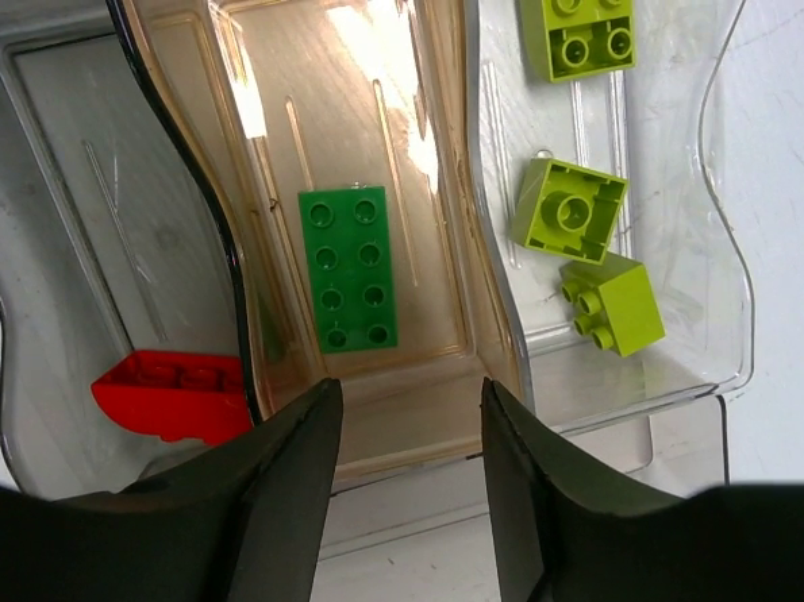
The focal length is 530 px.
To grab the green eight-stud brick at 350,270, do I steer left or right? Left
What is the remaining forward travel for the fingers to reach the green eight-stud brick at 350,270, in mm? Approximately 63 millimetres
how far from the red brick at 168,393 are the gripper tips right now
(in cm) Approximately 9.5 centimetres
